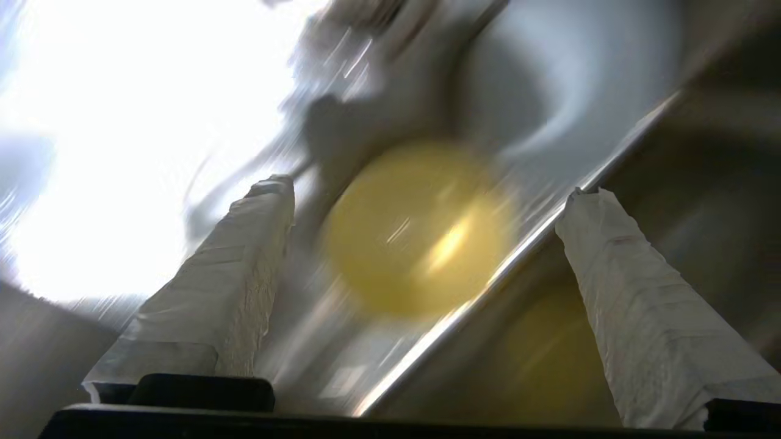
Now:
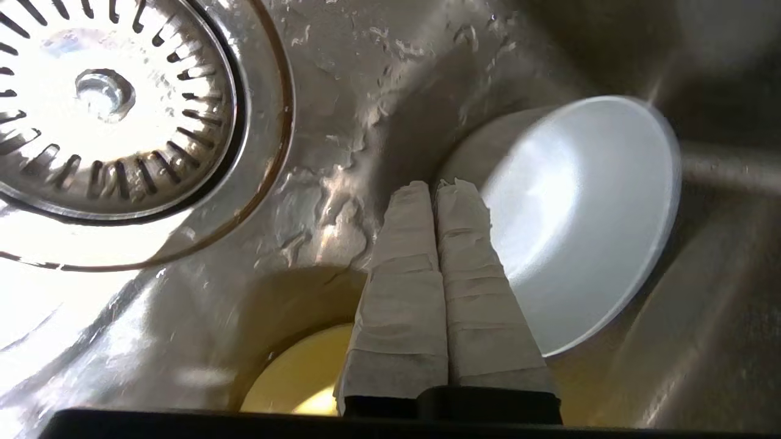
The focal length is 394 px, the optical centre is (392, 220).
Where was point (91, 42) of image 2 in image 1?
out of view
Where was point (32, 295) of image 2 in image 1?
[259, 67]
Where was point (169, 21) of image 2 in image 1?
out of view
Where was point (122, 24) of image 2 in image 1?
out of view
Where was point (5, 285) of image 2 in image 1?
[250, 56]
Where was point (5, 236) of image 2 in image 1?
[260, 28]
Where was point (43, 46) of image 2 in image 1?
out of view
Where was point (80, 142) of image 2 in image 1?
out of view
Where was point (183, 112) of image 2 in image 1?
out of view
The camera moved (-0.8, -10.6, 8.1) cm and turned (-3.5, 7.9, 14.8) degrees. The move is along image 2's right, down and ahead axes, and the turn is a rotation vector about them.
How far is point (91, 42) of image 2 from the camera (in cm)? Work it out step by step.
Same point in image 1: out of view, so can't triangulate
Estimated depth ≈ 12.6 cm
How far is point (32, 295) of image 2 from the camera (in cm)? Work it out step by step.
Same point in image 1: (259, 67)
Lens distortion: small
Without the rotation = (259, 67) rotated by (3.5, -7.9, -14.8) degrees = (149, 78)
Disparity in y = 78 - 295 = -217 px
Pixels from centre = 78 - 220 = -142 px
Depth = (focal length · move down - pixels from centre · move ahead) / disparity = (394 · (-10.6) - (-142) · 8.1) / (-217) = (-4176.4 - (-1150.2)) / (-217) = -3026.2 / (-217) = 13.9 cm
